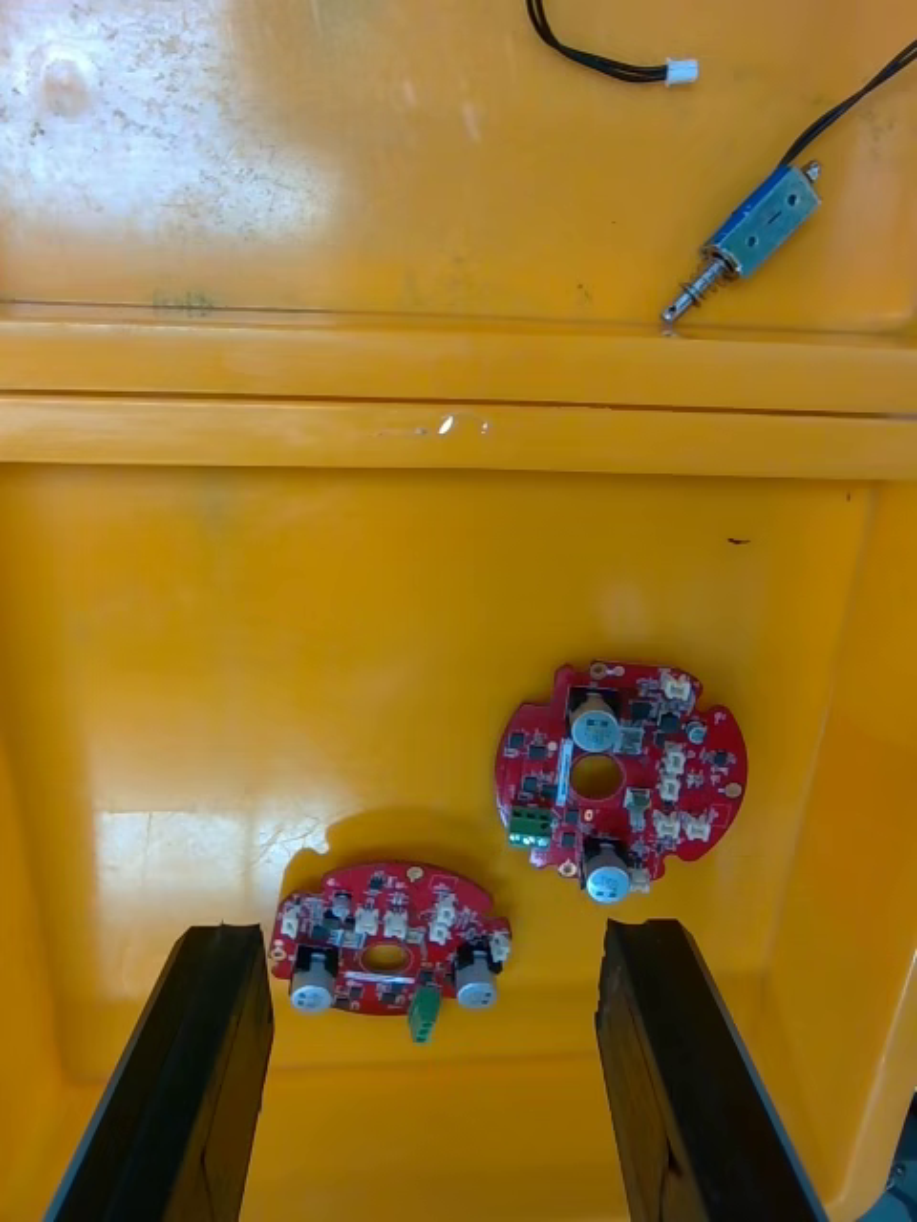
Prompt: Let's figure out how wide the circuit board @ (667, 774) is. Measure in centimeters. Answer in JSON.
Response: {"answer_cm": 9.1}

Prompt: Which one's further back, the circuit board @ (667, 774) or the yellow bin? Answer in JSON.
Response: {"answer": "circuit board"}

